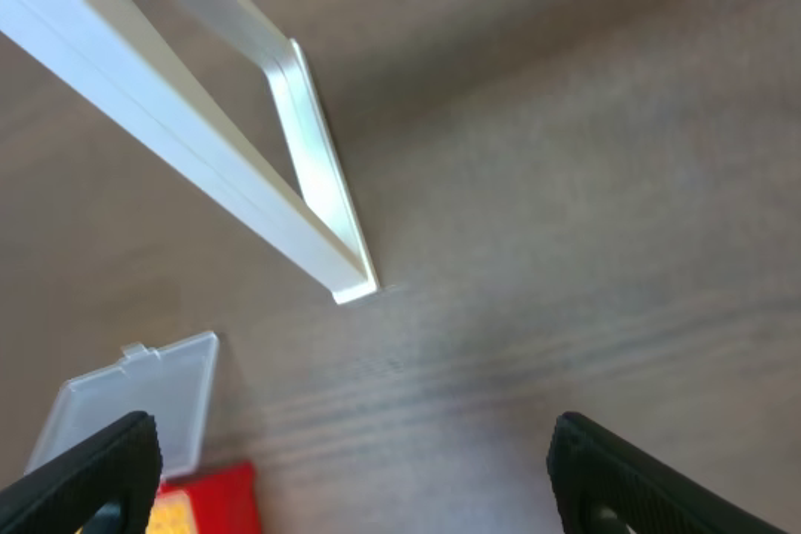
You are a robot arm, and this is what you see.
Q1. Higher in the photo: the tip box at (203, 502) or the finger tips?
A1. the finger tips

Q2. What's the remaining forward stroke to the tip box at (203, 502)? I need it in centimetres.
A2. 8.4

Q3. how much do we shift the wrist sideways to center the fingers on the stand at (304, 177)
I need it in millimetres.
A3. left by 32

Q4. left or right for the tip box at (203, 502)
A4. left

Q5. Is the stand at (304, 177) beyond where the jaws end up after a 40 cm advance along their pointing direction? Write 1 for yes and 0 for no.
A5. 0

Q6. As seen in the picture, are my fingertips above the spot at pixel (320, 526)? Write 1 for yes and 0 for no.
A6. 1

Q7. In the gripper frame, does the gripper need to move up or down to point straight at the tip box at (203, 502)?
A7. down

